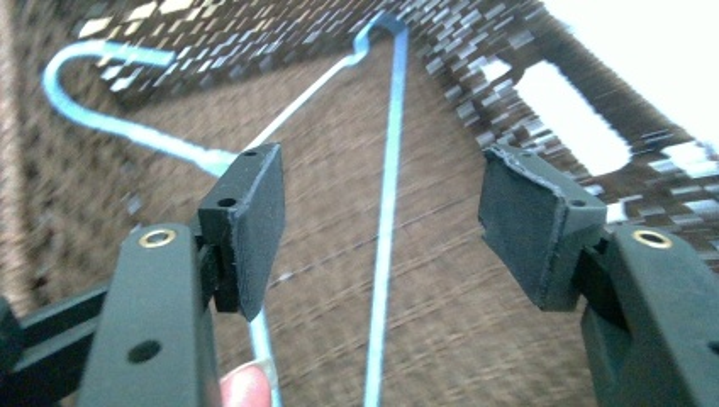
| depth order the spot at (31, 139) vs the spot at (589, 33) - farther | the spot at (589, 33) |
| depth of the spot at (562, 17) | 8 inches |
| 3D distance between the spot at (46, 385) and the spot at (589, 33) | 10 inches |
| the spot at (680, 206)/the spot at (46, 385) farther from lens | the spot at (680, 206) |
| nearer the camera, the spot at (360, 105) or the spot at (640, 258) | the spot at (640, 258) |
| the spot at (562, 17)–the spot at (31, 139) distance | 10 inches |
